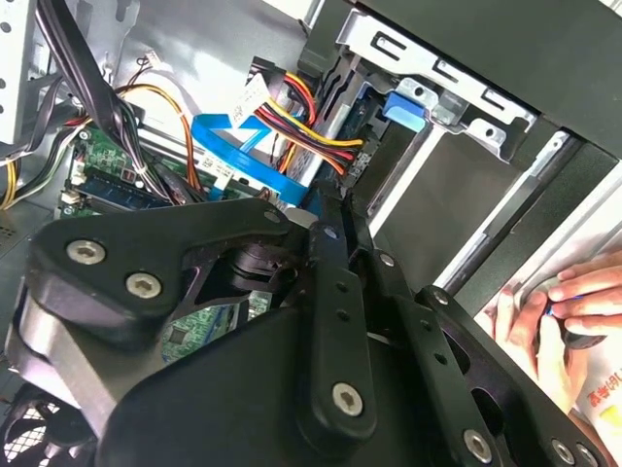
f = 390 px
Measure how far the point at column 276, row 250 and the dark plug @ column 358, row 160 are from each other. 7 centimeters.
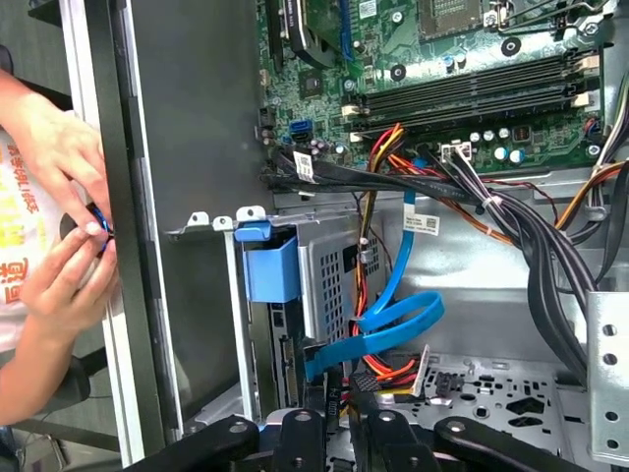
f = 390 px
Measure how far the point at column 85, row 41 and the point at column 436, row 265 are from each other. 48 centimeters.
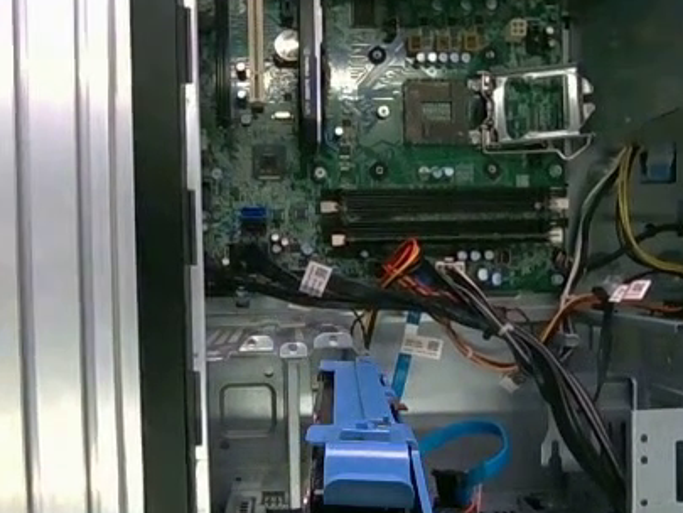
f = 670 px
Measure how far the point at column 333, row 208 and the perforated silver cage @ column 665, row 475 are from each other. 23 centimeters.
